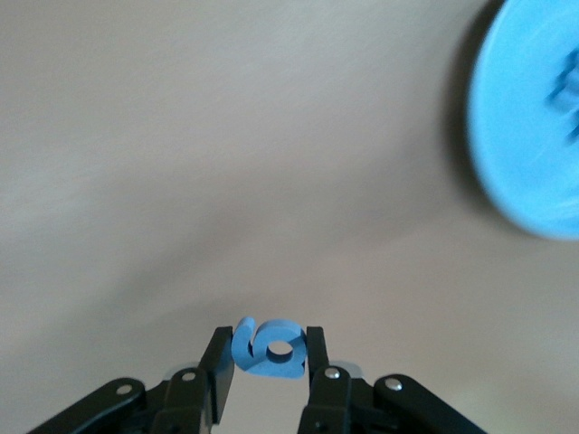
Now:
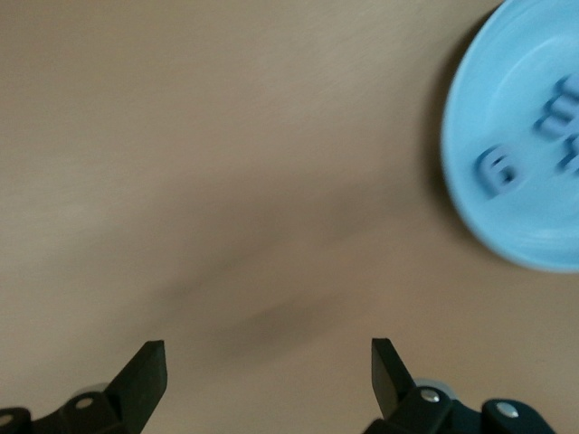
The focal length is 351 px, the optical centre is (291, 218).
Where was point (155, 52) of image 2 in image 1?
[162, 29]
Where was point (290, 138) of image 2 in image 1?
[313, 120]
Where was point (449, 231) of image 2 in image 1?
[471, 207]
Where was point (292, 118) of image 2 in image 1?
[314, 98]
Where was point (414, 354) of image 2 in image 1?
[440, 334]
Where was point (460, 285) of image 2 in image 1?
[483, 260]
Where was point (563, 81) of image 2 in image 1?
[575, 54]
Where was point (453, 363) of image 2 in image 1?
[477, 338]
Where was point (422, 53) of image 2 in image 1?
[443, 27]
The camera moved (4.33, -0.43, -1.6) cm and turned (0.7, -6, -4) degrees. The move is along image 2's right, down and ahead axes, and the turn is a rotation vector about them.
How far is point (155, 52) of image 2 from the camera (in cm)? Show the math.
In image 1: (162, 29)
Lens distortion: small
With the camera's turn undone = (162, 29) rotated by (-0.7, 6, 4) degrees = (216, 33)
Disparity in x = 216 - 155 = 61 px
Pixels from centre = 216 - 291 = -75 px
Depth = (focal length * move right - pixels from centre * move ahead) / disparity = (351 * 4.33 - (-75) * (-1.6)) / 61 = (1519.83 - 120) / 61 = 1399.83 / 61 = 22.9 cm
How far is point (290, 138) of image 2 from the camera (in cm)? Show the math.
In image 1: (313, 120)
Lens distortion: small
With the camera's turn undone = (313, 120) rotated by (-0.7, 6, 4) degrees = (357, 126)
Disparity in x = 357 - 290 = 67 px
Pixels from centre = 357 - 291 = 66 px
Depth = (focal length * move right - pixels from centre * move ahead) / disparity = (351 * 4.33 - 66 * (-1.6)) / 67 = (1519.83 - (-105.6)) / 67 = 1625.43 / 67 = 24.3 cm
